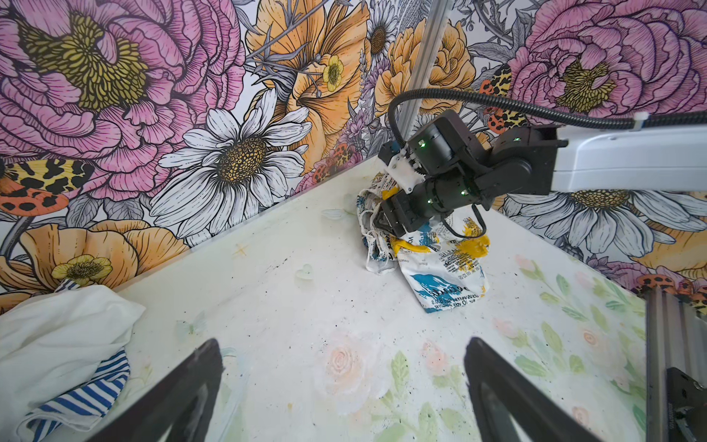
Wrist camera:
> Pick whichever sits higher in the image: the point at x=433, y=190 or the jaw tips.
The point at x=433, y=190 is higher in the image.
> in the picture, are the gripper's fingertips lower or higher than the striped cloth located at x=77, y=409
The gripper's fingertips are higher in the picture.
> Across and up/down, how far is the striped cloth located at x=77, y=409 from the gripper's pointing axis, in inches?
Move the gripper 11.9 in to the left and 8.9 in down.
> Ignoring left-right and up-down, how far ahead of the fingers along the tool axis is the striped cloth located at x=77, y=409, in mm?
Around 102 mm forward.
